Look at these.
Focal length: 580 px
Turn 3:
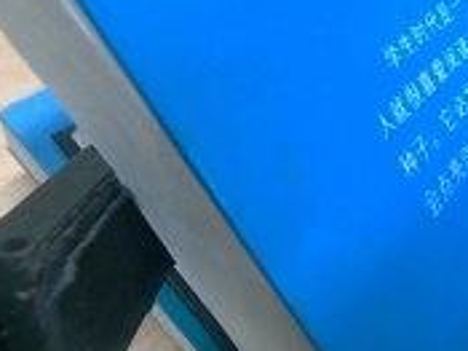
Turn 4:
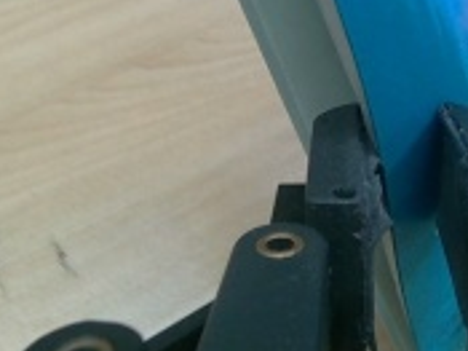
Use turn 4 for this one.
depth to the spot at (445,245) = 9 cm.
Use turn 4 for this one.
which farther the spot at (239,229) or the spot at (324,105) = The spot at (239,229).
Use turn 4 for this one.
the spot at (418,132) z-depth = 10 cm.
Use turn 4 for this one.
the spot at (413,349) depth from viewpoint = 13 cm.
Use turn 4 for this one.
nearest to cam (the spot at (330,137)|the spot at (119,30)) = The spot at (330,137).
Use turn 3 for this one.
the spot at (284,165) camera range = 6 cm.
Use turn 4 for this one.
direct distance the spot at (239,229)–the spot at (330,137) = 14 cm.
